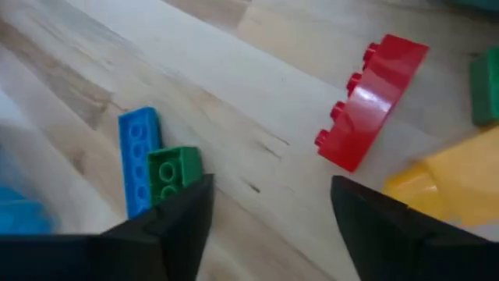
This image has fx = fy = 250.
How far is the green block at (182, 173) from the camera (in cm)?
17.5
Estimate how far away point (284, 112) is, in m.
0.165
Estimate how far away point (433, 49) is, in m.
0.135
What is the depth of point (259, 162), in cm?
17.0
